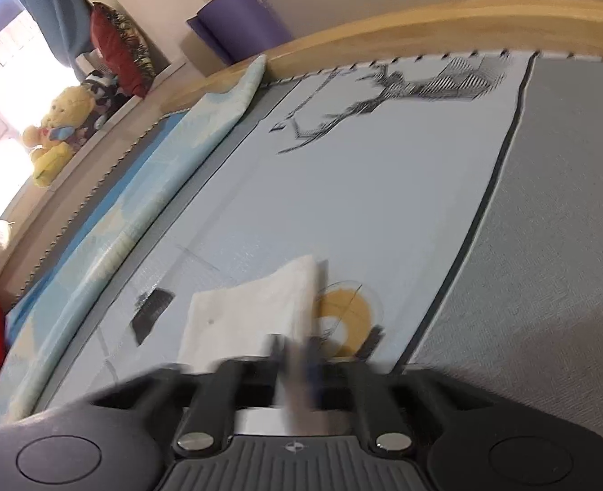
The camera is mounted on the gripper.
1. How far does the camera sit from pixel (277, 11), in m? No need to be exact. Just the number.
0.85
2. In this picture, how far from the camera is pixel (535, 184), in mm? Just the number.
152
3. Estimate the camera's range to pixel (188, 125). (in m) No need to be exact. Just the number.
0.62
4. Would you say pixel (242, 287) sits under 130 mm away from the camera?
Nope
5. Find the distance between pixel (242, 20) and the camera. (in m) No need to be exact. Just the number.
0.81
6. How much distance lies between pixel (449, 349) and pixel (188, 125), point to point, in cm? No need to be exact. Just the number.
64
